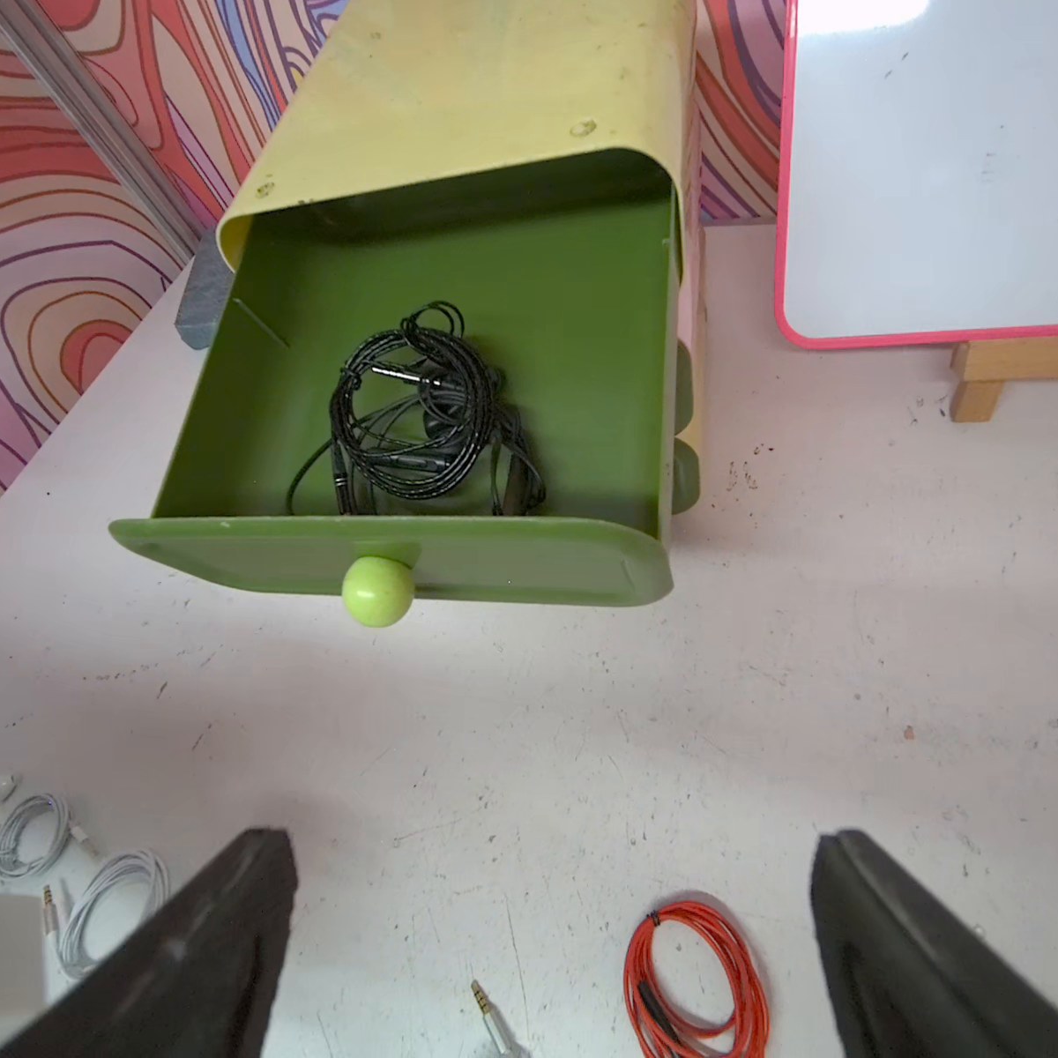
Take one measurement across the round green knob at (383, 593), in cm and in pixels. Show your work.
Real size ~ 2.3 cm
Edges: (342, 586), (412, 598)
Apparent size = sqrt((412 - 342)**2 + (598 - 586)**2) = 71 px
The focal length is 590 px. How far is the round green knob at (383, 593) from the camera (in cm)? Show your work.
Distance from the camera = focal length * real size / apparent size = 590 * 2.3 / 71 = 19.1 cm
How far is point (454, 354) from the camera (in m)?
0.249
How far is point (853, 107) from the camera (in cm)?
30.5
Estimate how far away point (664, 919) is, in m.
0.274
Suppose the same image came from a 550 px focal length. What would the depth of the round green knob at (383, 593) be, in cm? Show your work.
Distance from the camera = focal length * real size / apparent size = 550 * 2.3 / 71 = 17.8 cm
